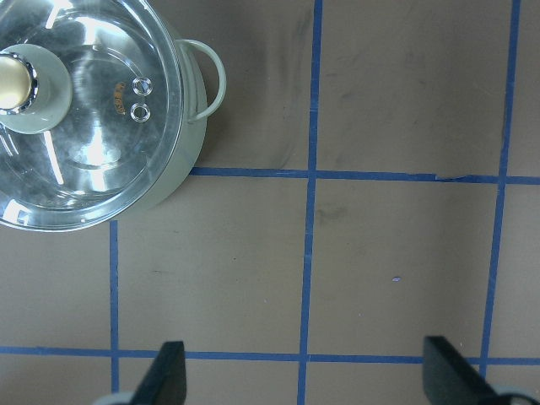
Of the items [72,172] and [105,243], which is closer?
[72,172]

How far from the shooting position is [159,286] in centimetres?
49.3

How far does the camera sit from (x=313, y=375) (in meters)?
0.506

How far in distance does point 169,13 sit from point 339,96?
0.730 feet

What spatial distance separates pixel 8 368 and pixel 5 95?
1.332 ft

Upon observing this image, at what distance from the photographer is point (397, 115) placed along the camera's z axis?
471mm

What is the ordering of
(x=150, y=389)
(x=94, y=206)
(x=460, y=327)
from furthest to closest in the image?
(x=460, y=327) > (x=94, y=206) > (x=150, y=389)

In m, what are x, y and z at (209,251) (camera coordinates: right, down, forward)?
(-0.082, 0.065, 0.488)

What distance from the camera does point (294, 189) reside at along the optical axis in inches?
18.91

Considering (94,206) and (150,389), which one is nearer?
(150,389)

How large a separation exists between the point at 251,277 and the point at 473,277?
0.922 ft

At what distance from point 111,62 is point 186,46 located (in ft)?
0.237

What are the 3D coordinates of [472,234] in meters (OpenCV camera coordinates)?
(0.246, 0.044, 0.488)

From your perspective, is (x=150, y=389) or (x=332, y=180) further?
(x=332, y=180)

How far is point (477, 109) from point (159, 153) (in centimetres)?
37.6

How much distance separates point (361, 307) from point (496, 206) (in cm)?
21.0

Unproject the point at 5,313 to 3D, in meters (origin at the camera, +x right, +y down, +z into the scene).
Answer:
(-0.346, 0.146, 0.496)

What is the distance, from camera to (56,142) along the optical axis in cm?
36.2

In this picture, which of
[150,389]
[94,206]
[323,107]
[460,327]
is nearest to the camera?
[150,389]

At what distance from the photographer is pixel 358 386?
20.01 inches

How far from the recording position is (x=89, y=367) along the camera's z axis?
1.657 feet

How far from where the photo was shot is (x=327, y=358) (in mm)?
504

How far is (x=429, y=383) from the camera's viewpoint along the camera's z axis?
0.133m
